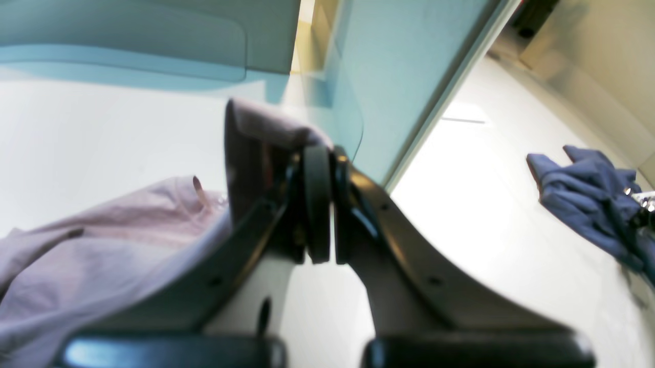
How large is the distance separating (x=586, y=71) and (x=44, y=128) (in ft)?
5.16

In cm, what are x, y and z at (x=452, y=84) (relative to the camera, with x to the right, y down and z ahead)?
(11.4, -9.3, 26.0)

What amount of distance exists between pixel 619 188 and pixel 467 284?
89.0cm

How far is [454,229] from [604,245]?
0.35 metres

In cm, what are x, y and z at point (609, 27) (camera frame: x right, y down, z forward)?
(99.6, -55.9, 97.4)

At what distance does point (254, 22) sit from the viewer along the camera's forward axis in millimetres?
563

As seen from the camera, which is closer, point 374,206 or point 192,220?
point 374,206

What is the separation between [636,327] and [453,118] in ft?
1.79

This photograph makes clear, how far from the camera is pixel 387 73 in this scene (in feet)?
1.21

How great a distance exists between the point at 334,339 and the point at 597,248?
23.03 inches

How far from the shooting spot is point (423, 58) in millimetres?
289

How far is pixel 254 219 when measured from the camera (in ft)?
0.26

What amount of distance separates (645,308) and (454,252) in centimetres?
36.8

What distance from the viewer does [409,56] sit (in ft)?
1.03

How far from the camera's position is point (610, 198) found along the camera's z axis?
0.60 meters

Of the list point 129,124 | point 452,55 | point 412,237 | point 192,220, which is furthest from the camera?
point 129,124

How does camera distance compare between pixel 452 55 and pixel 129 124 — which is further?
pixel 129 124

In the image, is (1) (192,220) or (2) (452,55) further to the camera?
(1) (192,220)

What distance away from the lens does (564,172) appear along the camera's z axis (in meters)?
0.65

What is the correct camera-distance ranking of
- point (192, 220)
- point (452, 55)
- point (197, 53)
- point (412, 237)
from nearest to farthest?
point (412, 237), point (452, 55), point (192, 220), point (197, 53)

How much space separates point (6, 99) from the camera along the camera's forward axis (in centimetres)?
41.4

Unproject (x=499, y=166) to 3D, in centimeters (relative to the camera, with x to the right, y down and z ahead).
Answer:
(40.4, -4.2, 66.2)

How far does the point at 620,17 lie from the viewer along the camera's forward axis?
94.3 cm
